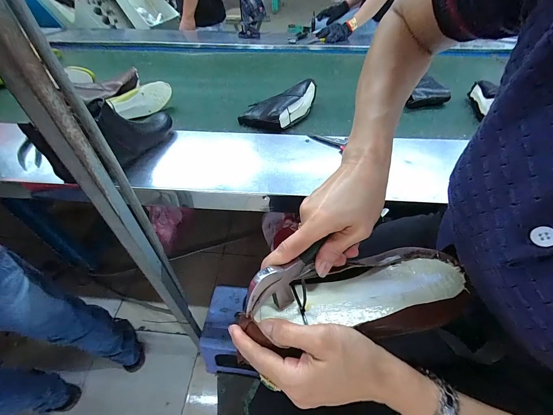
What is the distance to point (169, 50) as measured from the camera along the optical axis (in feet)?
4.091

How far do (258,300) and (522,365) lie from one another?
1.053 feet

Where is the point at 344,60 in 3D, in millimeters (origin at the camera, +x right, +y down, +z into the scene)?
(304, -656, 1163)

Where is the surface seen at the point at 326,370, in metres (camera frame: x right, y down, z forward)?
(0.038, 0.126, 0.201)

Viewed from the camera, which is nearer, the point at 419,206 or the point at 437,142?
the point at 419,206

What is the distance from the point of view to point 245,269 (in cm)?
133.2

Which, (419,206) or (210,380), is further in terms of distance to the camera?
(210,380)

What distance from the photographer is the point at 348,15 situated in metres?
1.422

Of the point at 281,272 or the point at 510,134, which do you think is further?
the point at 281,272

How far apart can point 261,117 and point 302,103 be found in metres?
0.132

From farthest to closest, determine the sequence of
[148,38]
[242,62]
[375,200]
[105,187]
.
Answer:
[148,38]
[242,62]
[105,187]
[375,200]

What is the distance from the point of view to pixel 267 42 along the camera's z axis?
4.026 feet

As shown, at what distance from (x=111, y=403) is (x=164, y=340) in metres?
0.245

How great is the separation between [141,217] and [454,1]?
0.517 m

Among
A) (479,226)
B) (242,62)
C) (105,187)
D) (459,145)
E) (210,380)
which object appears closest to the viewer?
(479,226)

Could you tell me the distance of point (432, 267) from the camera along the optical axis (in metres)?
0.303

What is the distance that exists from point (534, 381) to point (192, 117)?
946 millimetres

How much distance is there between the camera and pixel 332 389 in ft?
0.671

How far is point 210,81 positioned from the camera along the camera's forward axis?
1019mm

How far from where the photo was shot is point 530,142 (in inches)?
6.55

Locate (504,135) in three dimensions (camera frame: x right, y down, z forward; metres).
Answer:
(0.157, -0.050, 0.180)

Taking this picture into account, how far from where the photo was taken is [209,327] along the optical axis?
2.843 ft

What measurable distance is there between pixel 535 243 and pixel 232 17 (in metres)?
2.456
